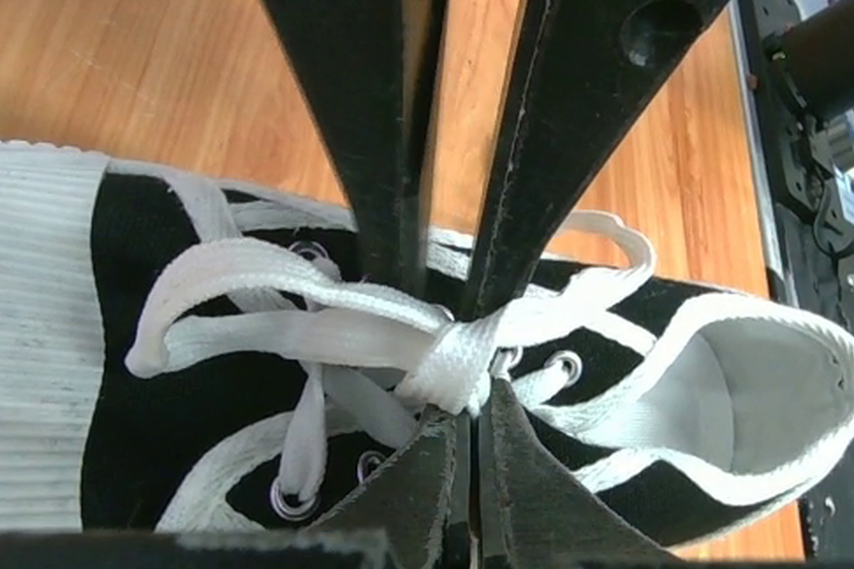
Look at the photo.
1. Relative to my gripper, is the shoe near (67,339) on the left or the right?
left
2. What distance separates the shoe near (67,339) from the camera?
4.7 in
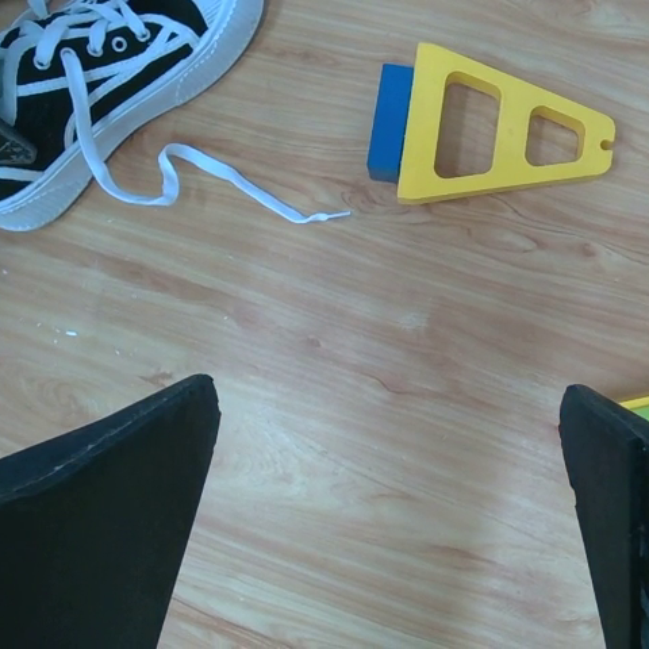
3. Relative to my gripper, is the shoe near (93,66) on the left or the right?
left
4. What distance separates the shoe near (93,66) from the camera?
13.5 in
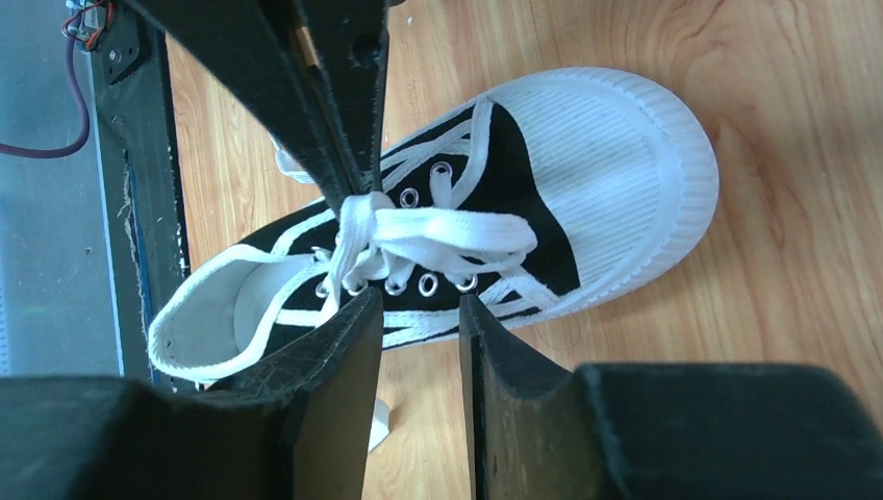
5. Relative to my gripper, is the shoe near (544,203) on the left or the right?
right
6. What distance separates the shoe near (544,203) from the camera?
5.9 in
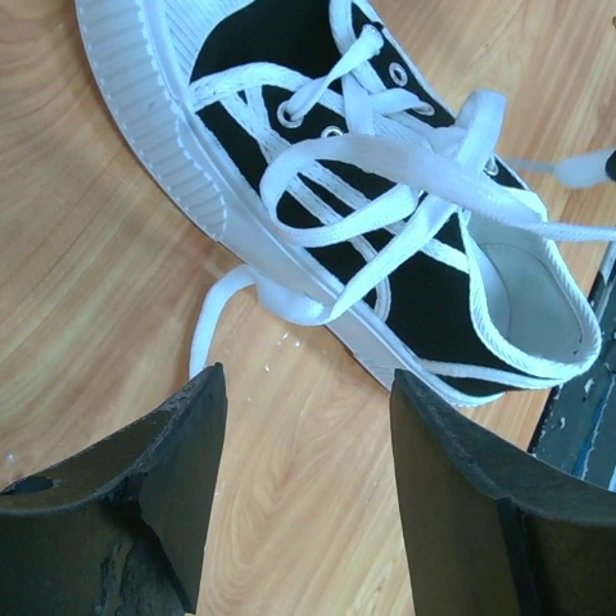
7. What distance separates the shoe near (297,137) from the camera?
6.9 in
